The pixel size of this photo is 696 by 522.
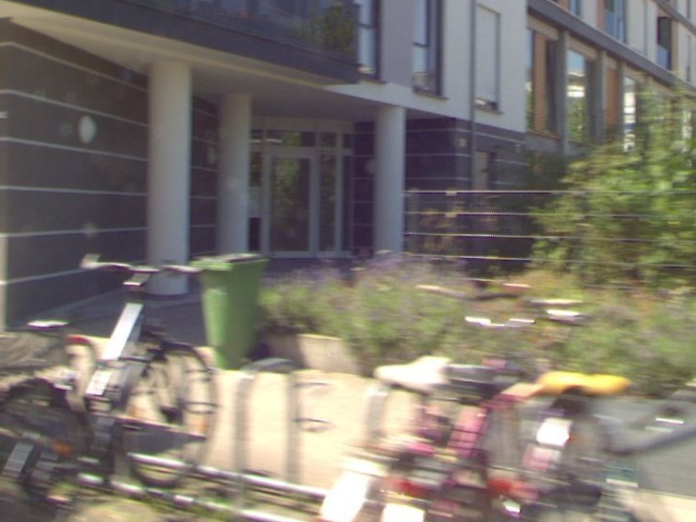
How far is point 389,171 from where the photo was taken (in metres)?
17.8

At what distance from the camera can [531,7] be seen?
82.9 ft

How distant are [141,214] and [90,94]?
2.54 m

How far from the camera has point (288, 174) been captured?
22344 mm

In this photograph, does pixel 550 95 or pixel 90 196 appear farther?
pixel 550 95

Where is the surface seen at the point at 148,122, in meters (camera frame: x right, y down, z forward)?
(-3.08, -2.07, 14.40)

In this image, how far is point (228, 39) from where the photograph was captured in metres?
12.3

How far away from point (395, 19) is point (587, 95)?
16656 mm

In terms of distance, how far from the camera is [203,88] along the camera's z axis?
15647 millimetres

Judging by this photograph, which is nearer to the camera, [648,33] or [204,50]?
[204,50]

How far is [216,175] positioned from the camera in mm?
18201

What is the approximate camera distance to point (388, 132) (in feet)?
58.2

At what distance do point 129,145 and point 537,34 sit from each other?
16.8 meters

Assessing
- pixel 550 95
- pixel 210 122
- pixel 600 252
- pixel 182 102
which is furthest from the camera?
pixel 550 95

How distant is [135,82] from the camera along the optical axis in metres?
13.8

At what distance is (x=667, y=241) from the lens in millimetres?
8090

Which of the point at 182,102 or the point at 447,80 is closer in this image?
the point at 182,102

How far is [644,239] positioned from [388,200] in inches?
363

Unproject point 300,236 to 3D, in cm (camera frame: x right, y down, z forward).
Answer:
(-113, -58, 2226)

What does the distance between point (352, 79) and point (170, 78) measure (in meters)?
3.26

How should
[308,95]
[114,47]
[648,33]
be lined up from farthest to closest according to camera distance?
[648,33] > [308,95] > [114,47]

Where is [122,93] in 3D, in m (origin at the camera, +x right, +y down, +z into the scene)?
(-3.23, -2.32, 13.34)

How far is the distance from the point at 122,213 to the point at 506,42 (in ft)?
38.9
